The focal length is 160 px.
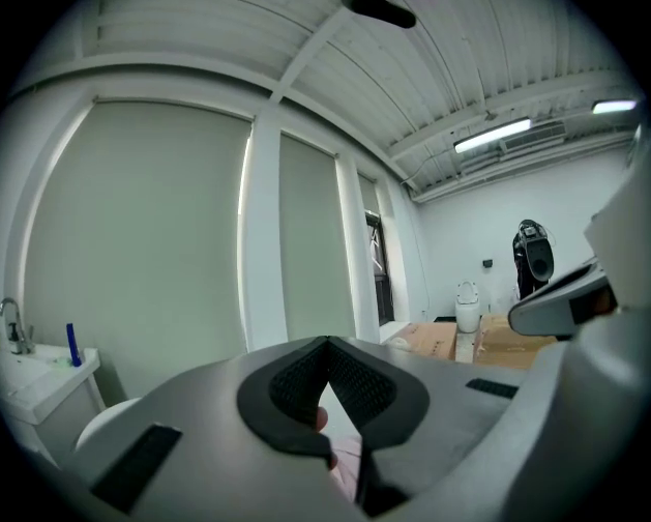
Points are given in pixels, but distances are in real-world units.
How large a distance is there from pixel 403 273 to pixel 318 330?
1.392m

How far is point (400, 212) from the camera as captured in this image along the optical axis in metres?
2.196

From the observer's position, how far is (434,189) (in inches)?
98.29

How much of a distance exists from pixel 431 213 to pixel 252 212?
3331 millimetres

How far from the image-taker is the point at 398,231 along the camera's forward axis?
2033 mm

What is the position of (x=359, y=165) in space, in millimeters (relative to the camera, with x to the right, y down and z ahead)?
(453, -1274, 1862)

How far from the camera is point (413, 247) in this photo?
2313 mm

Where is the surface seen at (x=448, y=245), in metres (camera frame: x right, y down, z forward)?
(2.394, -0.290, 2.577)

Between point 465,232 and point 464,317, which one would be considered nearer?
point 464,317

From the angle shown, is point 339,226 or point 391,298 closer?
point 339,226

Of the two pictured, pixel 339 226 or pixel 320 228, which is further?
pixel 339 226

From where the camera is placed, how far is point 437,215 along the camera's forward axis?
2.714 meters

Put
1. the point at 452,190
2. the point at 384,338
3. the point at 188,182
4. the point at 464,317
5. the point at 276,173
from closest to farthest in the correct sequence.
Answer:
the point at 188,182
the point at 276,173
the point at 384,338
the point at 464,317
the point at 452,190

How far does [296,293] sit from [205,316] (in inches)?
24.11

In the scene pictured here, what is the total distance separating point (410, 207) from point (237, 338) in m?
3.069

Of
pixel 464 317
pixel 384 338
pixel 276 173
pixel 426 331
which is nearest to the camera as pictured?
pixel 276 173

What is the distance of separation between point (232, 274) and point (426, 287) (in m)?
2.885

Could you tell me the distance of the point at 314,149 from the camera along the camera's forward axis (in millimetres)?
1498

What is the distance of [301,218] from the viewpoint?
1.262m

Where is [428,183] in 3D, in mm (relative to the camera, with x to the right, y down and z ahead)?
(2172, -1622, 2736)

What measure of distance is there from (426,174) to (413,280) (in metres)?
2.060

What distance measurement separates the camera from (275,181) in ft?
3.269

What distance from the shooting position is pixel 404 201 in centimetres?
242.8
